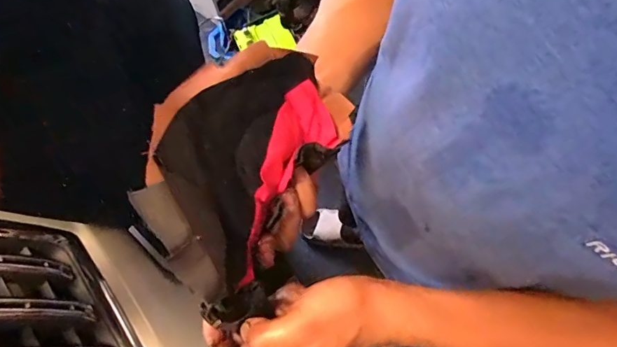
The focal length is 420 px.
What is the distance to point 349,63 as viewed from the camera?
0.360m

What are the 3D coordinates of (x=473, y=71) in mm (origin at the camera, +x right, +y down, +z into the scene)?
(87, -54, 223)

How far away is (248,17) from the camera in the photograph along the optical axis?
60.83 inches

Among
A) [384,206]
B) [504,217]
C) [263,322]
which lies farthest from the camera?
[384,206]

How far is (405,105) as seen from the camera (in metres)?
0.289

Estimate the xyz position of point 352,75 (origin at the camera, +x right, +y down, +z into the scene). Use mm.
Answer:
(38, -84, 361)

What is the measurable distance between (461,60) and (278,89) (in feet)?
0.402

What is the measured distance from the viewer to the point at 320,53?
0.359 meters

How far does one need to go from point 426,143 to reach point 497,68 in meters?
0.078

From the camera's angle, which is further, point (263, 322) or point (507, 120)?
point (263, 322)

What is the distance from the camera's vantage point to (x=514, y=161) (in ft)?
0.723

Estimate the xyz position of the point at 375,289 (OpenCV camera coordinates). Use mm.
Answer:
(45, 79, 293)

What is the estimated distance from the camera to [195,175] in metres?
0.256

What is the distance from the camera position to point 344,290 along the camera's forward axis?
28.2 centimetres

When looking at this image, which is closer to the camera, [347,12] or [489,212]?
[489,212]

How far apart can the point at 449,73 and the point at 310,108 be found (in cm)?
11.3

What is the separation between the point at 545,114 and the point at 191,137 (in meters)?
0.189

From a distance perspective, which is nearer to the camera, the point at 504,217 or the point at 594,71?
the point at 594,71

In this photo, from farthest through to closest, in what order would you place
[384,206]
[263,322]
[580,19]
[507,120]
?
[384,206]
[263,322]
[507,120]
[580,19]

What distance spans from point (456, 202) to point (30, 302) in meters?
0.415

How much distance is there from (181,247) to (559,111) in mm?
199

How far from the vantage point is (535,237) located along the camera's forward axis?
23.4cm

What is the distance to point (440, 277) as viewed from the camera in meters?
0.352
